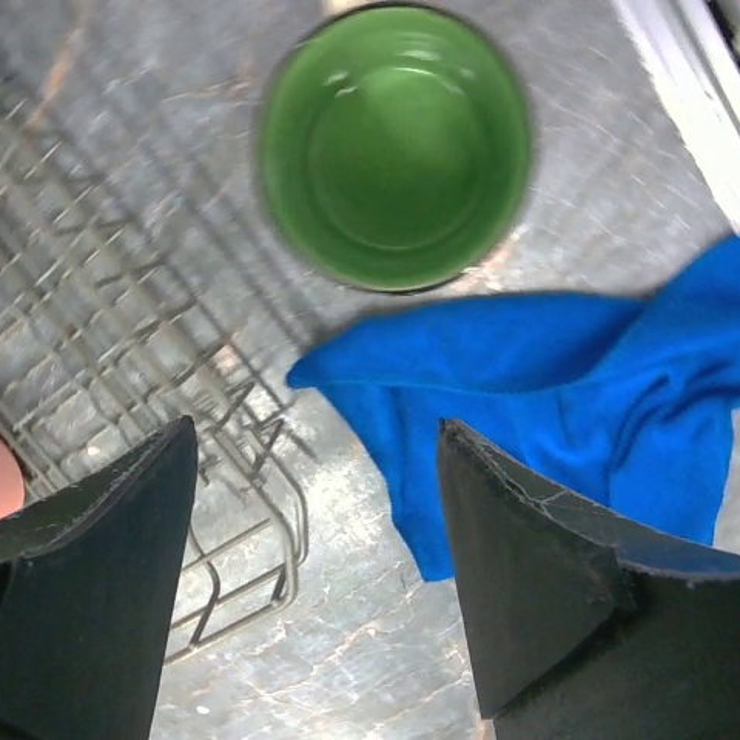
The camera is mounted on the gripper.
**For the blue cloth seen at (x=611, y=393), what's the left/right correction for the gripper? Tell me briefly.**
16.0 cm right, more or less.

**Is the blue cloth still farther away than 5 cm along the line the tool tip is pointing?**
Yes

